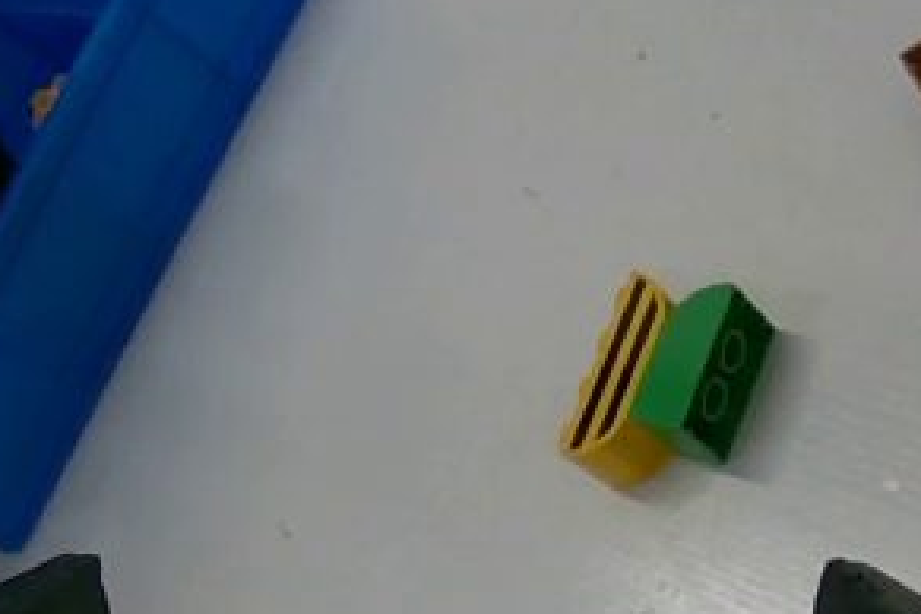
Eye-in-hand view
1. Length of the green brick? I need it in inches.
2.0 inches
